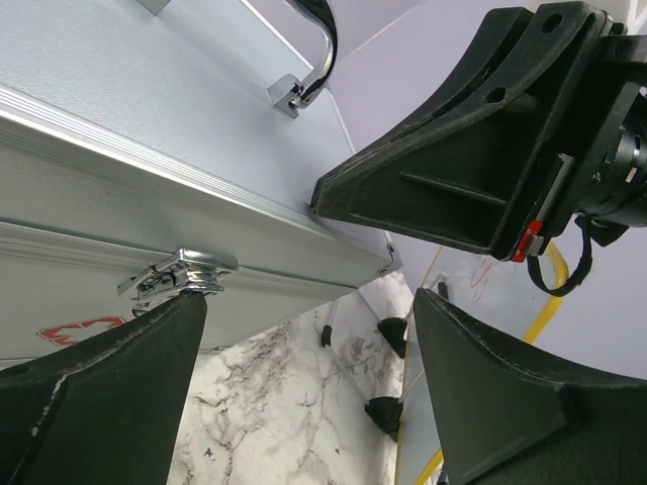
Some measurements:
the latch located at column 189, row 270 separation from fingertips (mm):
45
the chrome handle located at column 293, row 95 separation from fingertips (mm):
102
